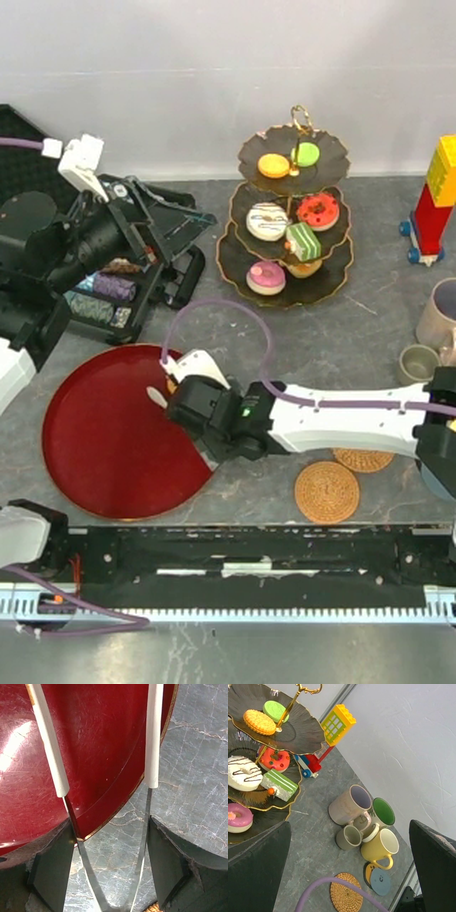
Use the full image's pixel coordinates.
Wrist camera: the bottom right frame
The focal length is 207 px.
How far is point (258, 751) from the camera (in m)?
0.43
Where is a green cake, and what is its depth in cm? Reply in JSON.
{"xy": [279, 785], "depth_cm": 40.2}
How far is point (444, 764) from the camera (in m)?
0.73
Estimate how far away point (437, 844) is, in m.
0.10
